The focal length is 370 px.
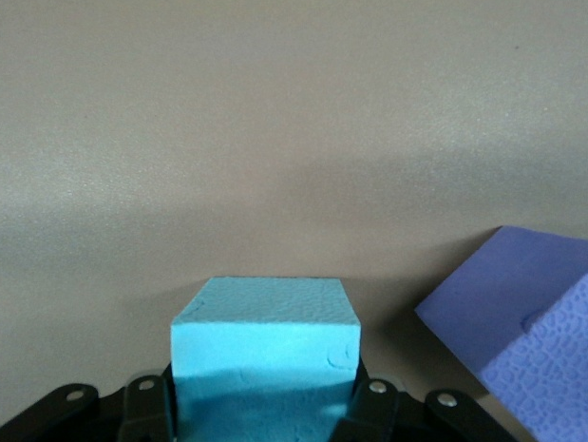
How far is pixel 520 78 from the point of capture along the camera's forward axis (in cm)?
16.2

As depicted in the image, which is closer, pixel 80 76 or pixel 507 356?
pixel 507 356

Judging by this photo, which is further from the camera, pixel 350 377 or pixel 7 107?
pixel 7 107

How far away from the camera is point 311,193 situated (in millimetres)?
165

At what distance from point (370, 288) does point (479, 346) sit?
2.22 inches

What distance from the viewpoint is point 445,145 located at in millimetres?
164

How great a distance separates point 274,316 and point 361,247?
6.3 centimetres

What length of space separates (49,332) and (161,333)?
5.2 centimetres

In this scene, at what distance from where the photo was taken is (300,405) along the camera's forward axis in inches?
4.60

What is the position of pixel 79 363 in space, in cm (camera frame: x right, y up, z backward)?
(-10.1, -6.7, -17.2)

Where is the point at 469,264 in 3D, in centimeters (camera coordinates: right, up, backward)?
(7.8, -1.9, -16.2)

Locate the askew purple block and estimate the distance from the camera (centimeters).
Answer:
(523, 325), 11.3 centimeters

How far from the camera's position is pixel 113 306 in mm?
169

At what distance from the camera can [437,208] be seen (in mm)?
167

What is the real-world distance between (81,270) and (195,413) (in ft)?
0.30

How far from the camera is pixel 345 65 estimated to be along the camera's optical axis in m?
0.16

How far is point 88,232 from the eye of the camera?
0.17 m

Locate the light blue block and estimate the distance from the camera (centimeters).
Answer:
[263, 357], 11.5 centimeters
